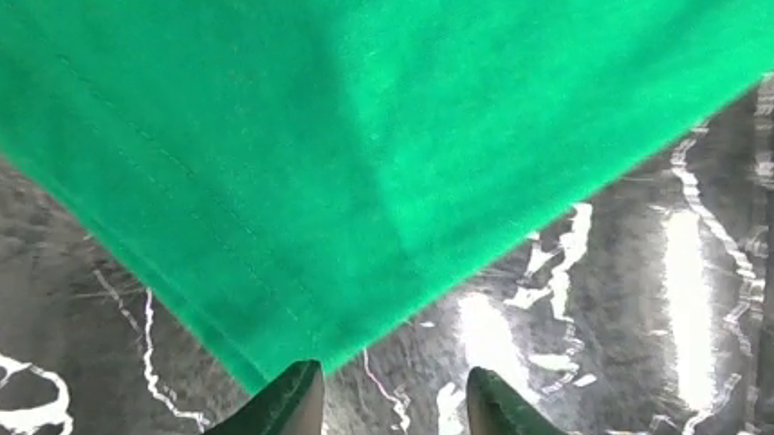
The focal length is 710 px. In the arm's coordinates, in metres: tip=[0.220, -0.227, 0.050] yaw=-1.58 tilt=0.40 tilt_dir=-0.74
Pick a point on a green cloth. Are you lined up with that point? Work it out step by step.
Green cloth: pixel (311, 78)
Spot straight below the gripper: (361, 302)
Gap right in the picture ≈ -0.010 m
Gap up in the picture ≈ 0.056 m
Picture right, in the arm's axes = (cos(yaw), sin(yaw)) = (cos(-1.58), sin(-1.58)) = (-0.009, -1.000)
Picture up, in the arm's axes = (-sin(yaw), cos(yaw)) = (1.000, -0.009)
Move = gap right × picture right + gap up × picture up = -0.010 × (-0.009, -1.000) + 0.056 × (1.000, -0.009) = (0.056, 0.009) m
New position = tip + move = (0.220, -0.227) + (0.056, 0.009) = (0.276, -0.218) m
Distance to move = √(0.056² + 0.009²) = 0.057 m
Lined up (within 0.02 m)? 0.057 ≥ 0.02, so no
